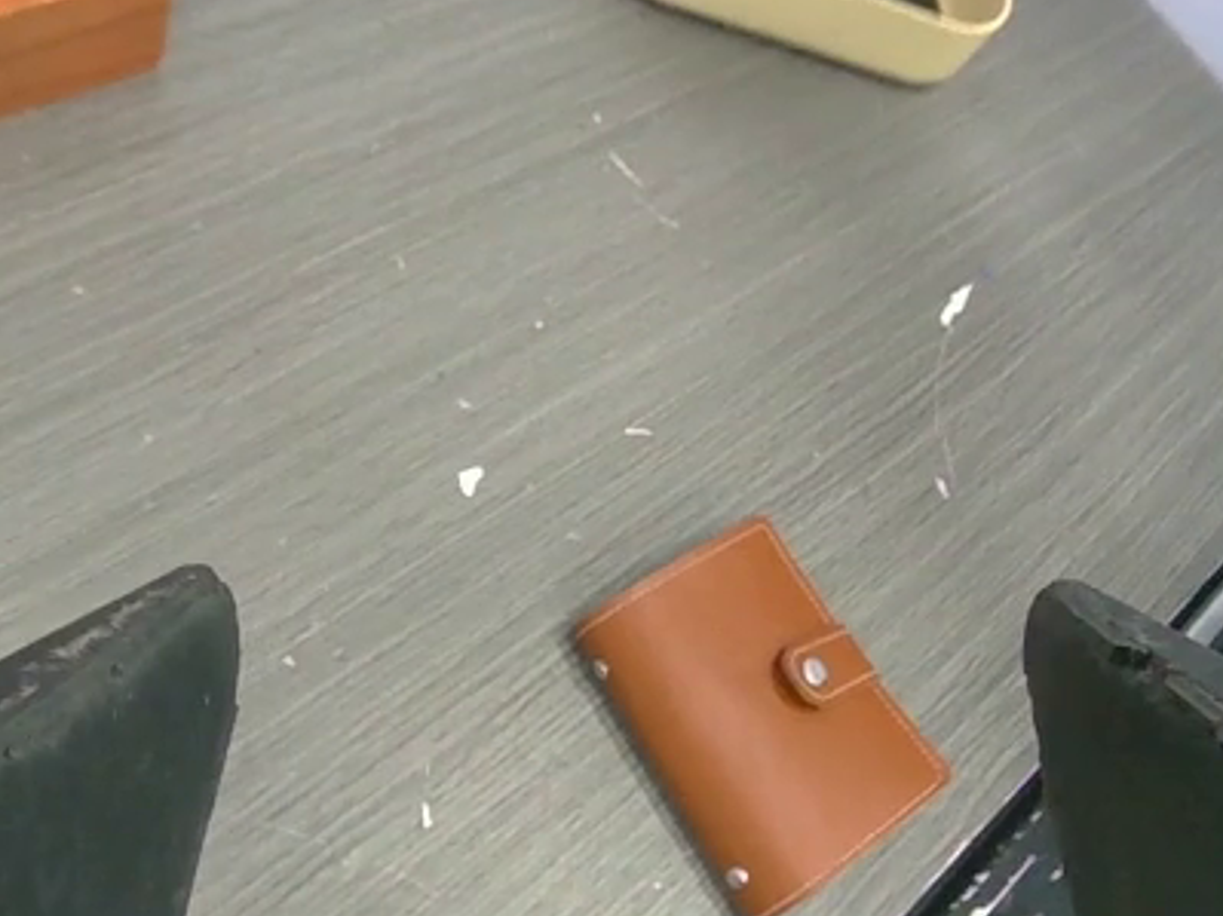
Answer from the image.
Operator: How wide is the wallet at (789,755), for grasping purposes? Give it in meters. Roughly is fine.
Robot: roughly 0.08 meters
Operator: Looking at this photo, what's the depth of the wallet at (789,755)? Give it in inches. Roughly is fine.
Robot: I'd say 16 inches.
